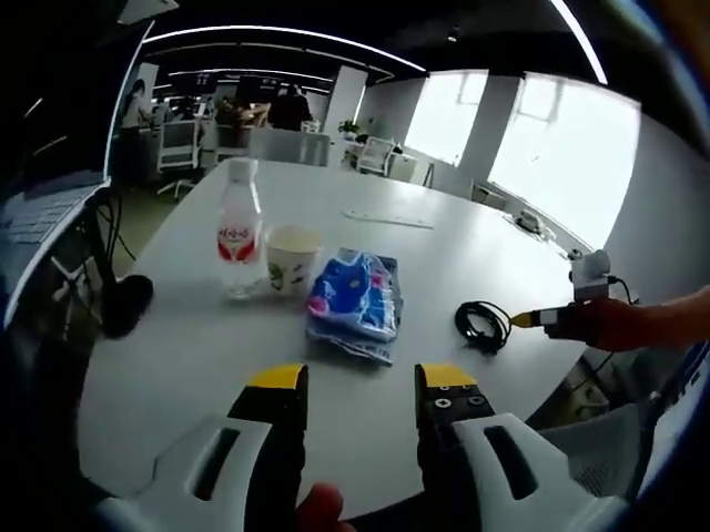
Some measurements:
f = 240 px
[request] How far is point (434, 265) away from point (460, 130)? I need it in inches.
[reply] Looks like 144.5 in.
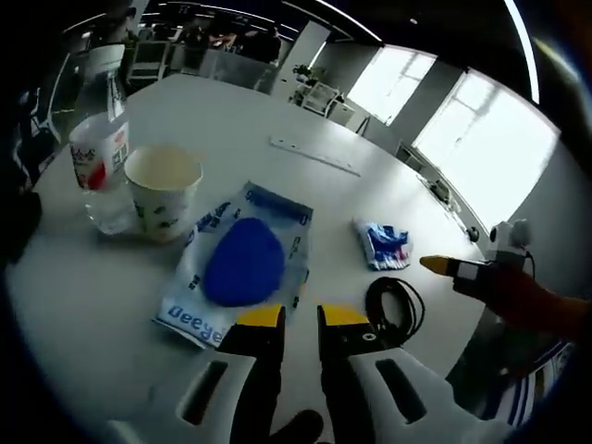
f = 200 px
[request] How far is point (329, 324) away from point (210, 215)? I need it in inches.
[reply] Looks like 7.0 in.
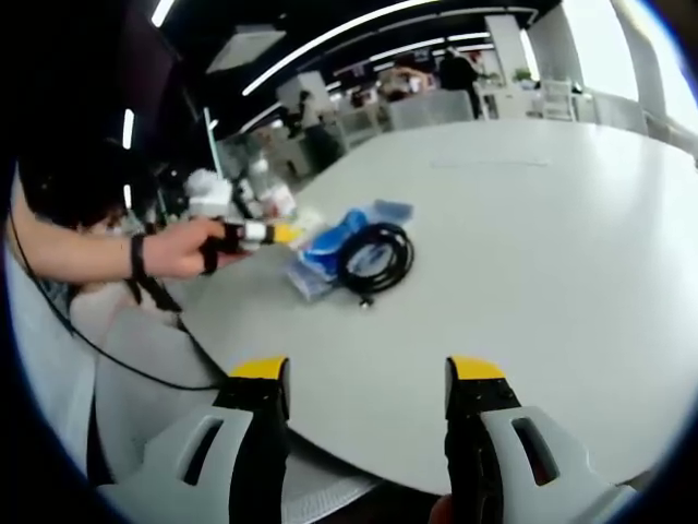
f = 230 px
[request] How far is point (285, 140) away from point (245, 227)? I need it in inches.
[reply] Looks like 162.8 in.
